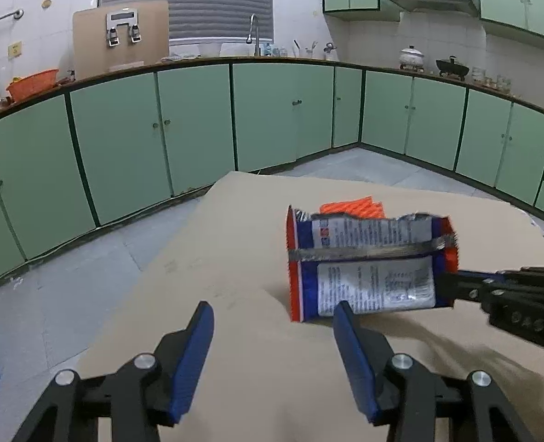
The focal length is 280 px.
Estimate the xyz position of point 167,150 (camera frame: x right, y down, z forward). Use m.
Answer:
(-0.532, -0.366, 1.342)

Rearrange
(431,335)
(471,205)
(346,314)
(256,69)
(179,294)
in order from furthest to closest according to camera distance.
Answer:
(256,69)
(471,205)
(179,294)
(431,335)
(346,314)

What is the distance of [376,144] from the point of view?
7.687 ft

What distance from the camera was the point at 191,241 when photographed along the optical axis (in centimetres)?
30.9

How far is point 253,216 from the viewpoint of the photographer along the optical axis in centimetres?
35.7

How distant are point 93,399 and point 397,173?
7.091 ft

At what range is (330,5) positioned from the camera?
214.0 centimetres

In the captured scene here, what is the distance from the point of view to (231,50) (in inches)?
63.49

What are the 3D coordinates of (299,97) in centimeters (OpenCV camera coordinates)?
(18.3, -83.7, 177.7)

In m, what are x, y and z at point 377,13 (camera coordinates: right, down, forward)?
(0.969, -1.959, 1.976)

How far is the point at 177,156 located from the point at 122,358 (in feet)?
4.442

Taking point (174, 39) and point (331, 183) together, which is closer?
point (331, 183)

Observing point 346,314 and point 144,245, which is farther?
point 144,245

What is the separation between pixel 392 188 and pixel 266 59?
1416mm

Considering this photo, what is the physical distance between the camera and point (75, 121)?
3.152ft

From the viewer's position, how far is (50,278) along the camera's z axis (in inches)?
37.99

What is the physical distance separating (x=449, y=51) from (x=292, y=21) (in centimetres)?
145.3

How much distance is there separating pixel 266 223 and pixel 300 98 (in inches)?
66.38

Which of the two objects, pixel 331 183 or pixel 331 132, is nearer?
pixel 331 183

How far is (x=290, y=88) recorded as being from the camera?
169.6 centimetres

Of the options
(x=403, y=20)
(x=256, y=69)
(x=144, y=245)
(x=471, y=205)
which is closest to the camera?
(x=471, y=205)

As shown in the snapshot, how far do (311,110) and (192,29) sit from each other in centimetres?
104.4

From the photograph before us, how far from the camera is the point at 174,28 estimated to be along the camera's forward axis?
150.0 cm
